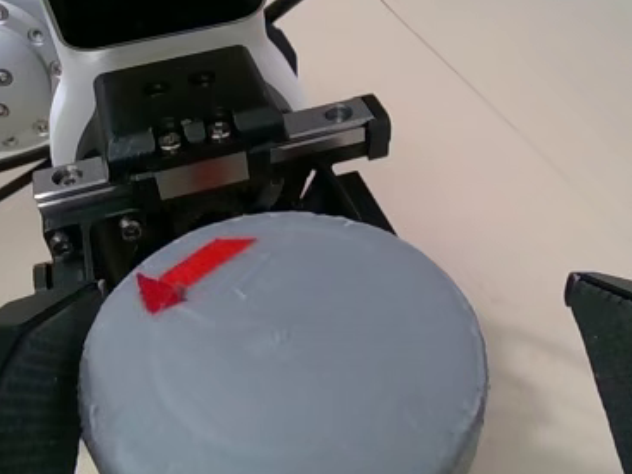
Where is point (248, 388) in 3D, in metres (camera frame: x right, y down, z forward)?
(-0.007, 0.017, 0.076)

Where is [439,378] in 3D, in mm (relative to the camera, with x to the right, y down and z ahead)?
(14, 16, 78)

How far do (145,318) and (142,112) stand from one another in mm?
63

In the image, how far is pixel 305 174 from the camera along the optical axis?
0.489 ft

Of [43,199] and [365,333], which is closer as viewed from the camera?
[365,333]

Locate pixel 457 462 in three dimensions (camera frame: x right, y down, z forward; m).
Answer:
(0.015, 0.024, 0.073)

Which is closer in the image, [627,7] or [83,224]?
[83,224]

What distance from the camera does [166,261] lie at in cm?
9.1

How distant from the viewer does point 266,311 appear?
0.084 meters

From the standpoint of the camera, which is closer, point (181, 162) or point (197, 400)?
point (197, 400)

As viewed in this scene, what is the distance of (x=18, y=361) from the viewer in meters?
0.071

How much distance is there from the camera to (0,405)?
0.066 meters

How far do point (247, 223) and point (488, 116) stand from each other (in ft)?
1.392

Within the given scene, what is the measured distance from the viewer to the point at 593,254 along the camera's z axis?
0.388 meters

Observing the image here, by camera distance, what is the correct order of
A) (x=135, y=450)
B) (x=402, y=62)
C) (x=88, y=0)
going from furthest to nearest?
(x=402, y=62) → (x=88, y=0) → (x=135, y=450)

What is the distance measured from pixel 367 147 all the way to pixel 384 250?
6.4cm

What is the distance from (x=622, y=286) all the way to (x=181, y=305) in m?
0.058

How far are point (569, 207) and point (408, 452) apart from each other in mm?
378

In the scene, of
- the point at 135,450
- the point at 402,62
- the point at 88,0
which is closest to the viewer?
the point at 135,450

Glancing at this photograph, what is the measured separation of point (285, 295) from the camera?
86 mm

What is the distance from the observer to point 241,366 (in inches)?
3.08

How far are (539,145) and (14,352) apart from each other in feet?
1.448

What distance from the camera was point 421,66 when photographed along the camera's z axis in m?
0.543
